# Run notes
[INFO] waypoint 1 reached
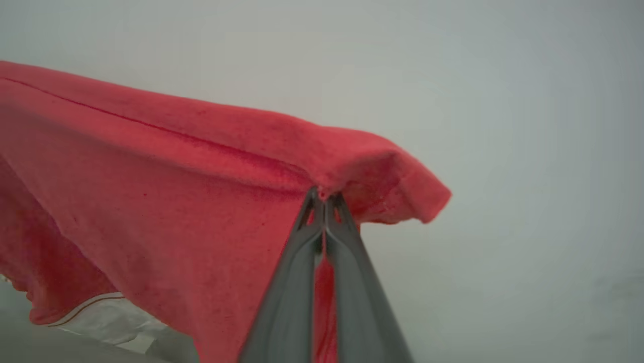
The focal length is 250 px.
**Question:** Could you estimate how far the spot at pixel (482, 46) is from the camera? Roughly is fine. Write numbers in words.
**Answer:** Two hundred thirteen millimetres.

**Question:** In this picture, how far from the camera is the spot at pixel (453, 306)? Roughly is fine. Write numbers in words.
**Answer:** Three hundred twenty-six millimetres.

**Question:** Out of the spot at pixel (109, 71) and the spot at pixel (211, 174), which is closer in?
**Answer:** The spot at pixel (211, 174).

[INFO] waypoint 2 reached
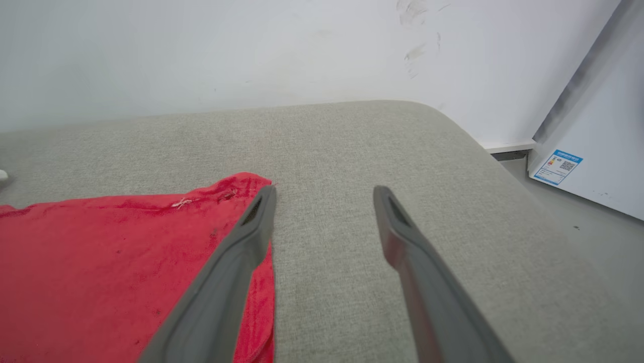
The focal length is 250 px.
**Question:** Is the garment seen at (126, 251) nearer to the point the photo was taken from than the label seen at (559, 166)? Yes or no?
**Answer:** Yes.

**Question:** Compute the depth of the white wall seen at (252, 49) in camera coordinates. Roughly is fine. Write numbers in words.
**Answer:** Four hundred seventy-six millimetres.

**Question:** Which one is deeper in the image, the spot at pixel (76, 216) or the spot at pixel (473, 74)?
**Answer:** The spot at pixel (473, 74).

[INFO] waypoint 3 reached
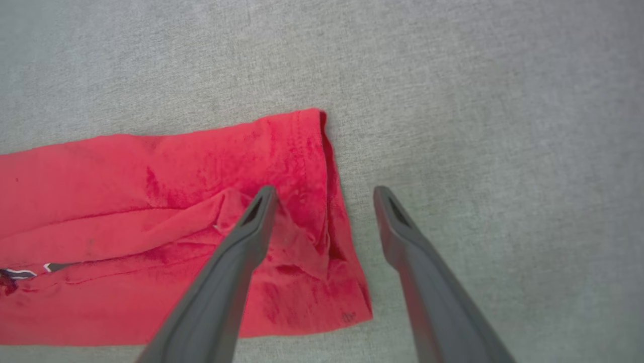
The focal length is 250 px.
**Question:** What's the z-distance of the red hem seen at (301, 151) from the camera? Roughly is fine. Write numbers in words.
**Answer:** One hundred thirty-eight millimetres.

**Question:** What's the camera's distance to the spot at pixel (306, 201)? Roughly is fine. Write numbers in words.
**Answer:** One hundred thirty-seven millimetres.

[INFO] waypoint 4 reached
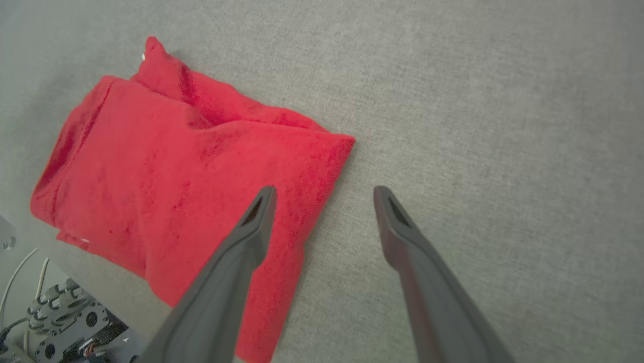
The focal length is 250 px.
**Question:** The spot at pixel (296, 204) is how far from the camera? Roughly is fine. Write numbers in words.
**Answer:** One hundred fifty-six millimetres.

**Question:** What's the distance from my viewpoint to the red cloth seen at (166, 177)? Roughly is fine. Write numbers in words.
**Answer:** One hundred sixty-two millimetres.

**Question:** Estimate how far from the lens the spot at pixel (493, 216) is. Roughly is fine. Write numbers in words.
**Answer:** One hundred fifty-three millimetres.

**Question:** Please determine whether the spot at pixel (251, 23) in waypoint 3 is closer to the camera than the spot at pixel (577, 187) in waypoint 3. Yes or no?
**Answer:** No.

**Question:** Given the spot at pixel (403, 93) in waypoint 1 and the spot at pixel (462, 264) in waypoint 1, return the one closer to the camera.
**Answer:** The spot at pixel (403, 93) in waypoint 1.

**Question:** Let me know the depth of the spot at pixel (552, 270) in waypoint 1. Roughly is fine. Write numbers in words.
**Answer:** Two hundred eighty-eight millimetres.

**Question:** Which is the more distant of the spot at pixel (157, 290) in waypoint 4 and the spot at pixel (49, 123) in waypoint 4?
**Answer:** The spot at pixel (49, 123) in waypoint 4.

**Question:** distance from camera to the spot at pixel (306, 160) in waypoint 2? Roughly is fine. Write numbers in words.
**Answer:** Two hundred seventy-six millimetres.

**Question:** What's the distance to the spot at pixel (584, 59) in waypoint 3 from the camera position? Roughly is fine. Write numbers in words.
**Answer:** One hundred twenty-eight millimetres.

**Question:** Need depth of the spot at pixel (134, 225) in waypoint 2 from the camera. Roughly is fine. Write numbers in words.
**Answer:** Two hundred millimetres.

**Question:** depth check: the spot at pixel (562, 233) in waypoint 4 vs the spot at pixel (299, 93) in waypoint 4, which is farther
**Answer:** The spot at pixel (299, 93) in waypoint 4.

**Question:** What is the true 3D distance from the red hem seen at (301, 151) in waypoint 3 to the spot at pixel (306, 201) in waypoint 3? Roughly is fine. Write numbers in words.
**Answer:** Twenty-eight millimetres.

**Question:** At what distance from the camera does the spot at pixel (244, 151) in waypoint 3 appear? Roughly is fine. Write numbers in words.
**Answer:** One hundred forty-three millimetres.

